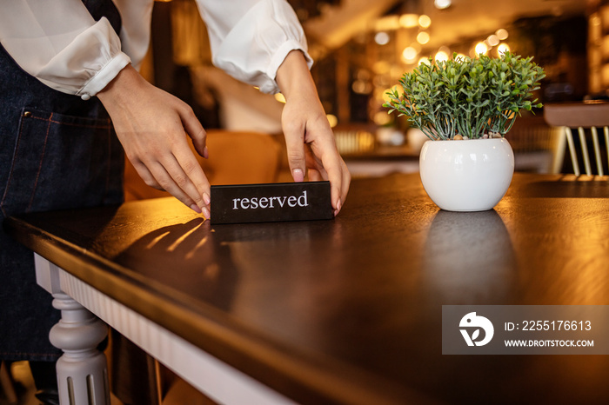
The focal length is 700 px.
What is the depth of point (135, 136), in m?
0.862
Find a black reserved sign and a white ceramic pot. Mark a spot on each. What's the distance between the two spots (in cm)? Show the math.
Black reserved sign: at (271, 202), depth ≈ 85.5 cm
White ceramic pot: at (466, 173), depth ≈ 86.2 cm
Gap across the image ≈ 24.3 cm
Depth gap = 86.2 - 85.5 = 0.7 cm
Distance = √(gap across the image² + depth gap²) = √(24.3² + 0.7²) = 24.3 cm
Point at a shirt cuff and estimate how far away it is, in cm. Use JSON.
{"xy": [279, 61], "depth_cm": 102.4}
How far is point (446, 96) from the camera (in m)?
0.861
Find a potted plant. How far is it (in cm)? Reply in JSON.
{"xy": [467, 123], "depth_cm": 87.6}
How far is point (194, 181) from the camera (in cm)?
85.8
